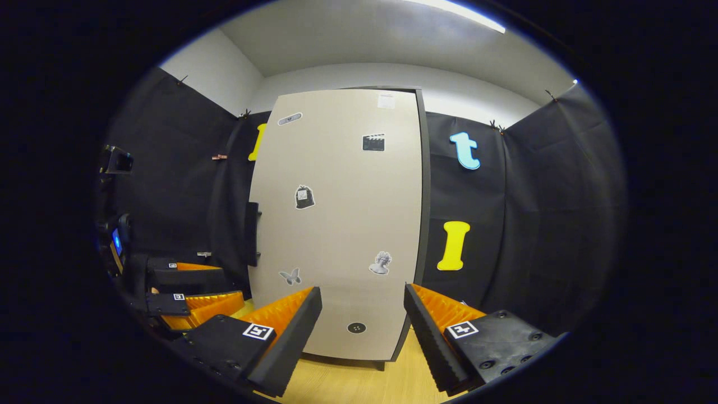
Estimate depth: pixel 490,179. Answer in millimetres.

887 millimetres

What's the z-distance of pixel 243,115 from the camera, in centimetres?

107.7 centimetres

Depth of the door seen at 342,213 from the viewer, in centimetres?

34.3 centimetres

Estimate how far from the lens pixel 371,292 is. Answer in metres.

0.322 metres

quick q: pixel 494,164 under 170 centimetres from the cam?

yep

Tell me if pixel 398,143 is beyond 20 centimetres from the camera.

yep

